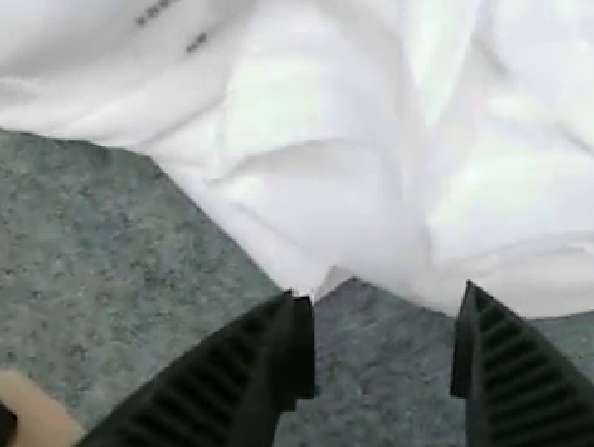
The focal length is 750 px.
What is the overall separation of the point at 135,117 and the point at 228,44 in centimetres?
2.3

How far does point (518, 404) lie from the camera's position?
0.330 ft

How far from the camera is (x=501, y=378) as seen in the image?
0.107 metres

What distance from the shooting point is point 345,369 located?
0.197 metres

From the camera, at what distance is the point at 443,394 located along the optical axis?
0.646 feet

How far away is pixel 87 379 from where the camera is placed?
21.1 centimetres

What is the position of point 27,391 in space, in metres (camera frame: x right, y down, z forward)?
(-0.074, 0.046, 0.216)

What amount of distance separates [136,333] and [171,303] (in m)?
0.014

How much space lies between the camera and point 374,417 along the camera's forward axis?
0.669ft

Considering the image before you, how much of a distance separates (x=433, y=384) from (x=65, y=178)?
0.345 feet

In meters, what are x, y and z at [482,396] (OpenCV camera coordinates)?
(0.026, 0.024, 0.103)

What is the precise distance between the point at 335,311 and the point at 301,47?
7.2 cm

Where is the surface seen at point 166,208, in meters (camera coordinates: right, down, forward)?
(-0.031, -0.004, 0.181)

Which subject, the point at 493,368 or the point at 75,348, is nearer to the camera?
the point at 493,368

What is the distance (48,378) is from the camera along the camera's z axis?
0.212 m

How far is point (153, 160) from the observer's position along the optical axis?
16.2cm

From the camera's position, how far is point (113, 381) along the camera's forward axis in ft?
0.689

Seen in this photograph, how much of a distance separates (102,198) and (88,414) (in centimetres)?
7.0

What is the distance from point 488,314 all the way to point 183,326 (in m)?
0.097

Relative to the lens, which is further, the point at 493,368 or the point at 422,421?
the point at 422,421

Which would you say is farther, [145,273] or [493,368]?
[145,273]
